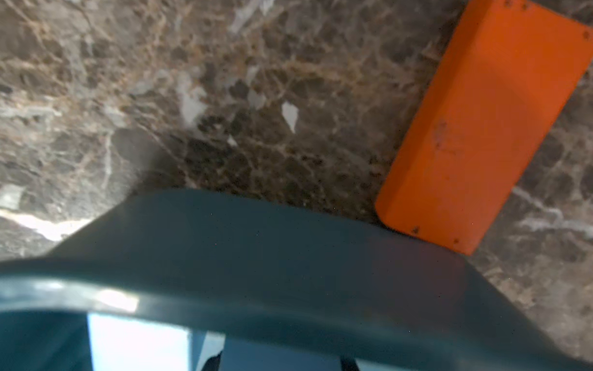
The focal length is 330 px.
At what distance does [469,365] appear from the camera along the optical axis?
0.047 m

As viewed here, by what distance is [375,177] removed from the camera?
10.8 cm

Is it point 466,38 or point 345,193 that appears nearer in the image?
point 466,38

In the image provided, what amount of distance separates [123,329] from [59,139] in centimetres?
6.1

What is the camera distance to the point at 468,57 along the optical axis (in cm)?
8.4

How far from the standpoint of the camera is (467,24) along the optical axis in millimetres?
87

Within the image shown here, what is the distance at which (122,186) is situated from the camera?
108 millimetres

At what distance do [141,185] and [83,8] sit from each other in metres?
0.051

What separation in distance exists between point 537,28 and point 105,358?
0.140m

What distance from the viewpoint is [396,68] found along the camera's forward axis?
0.097 metres

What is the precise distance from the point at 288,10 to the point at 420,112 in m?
0.046

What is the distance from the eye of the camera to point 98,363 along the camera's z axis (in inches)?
3.64

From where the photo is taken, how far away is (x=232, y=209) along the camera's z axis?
0.293ft

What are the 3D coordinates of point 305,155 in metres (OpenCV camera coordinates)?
(0.003, -0.009, 0.105)

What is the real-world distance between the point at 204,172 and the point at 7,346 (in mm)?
68

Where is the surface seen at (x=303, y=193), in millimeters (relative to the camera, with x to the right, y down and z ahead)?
(2, 3, 110)

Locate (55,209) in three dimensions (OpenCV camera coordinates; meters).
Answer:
(-0.086, 0.008, 0.110)

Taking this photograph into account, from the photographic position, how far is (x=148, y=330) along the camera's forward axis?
3.51 inches

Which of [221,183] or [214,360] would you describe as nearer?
[214,360]

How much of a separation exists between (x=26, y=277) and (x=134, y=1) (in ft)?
0.252
